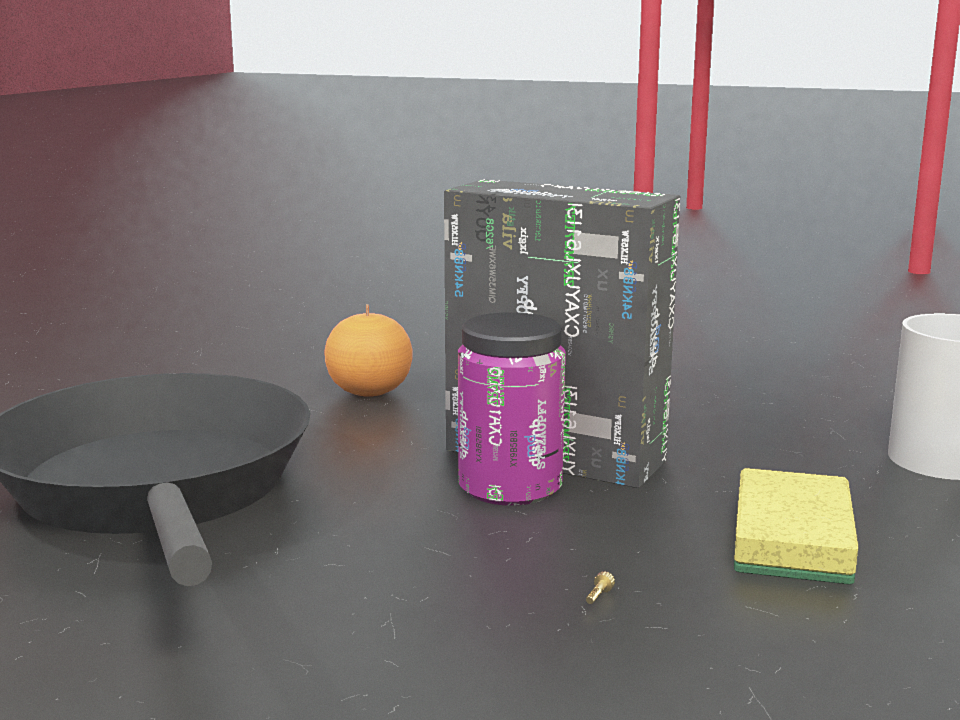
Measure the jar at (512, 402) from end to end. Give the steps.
Actual size ≈ 13.9 cm
Opposite edges: (512, 312), (512, 505)
Apparent size = 505 - 312 = 193 px
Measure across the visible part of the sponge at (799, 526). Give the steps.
Actual size ≈ 7.3 cm
Opposite edges: (737, 521), (855, 531)
Apparent size = √((855 - 737)² + (531 - 521)²) = 118 px
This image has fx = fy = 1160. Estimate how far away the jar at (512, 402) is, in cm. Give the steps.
Distance from the camera = focal length × actual size / apparent size = 1160 × 13.9 / 193 = 83.5 cm
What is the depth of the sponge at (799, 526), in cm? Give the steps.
Distance from the camera = focal length × actual size / apparent size = 1160 × 7.3 / 118 = 71.8 cm
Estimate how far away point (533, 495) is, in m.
0.83
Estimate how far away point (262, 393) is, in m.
0.96
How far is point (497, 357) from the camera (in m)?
0.80
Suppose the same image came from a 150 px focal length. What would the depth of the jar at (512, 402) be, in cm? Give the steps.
Distance from the camera = focal length × actual size / apparent size = 150 × 13.9 / 193 = 10.8 cm
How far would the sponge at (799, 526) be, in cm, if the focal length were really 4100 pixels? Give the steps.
Distance from the camera = focal length × actual size / apparent size = 4100 × 7.3 / 118 = 253.6 cm
